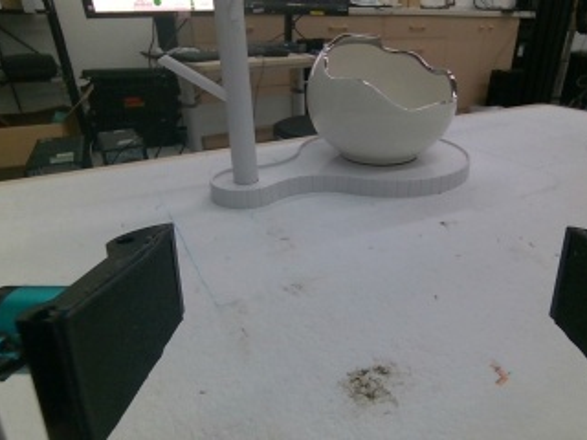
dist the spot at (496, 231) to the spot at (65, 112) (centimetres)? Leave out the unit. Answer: 257.0
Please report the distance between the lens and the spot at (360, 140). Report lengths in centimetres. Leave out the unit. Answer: 33.3
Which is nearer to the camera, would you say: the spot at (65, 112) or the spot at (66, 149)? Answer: spot at (66, 149)
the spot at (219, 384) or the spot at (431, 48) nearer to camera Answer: spot at (219, 384)
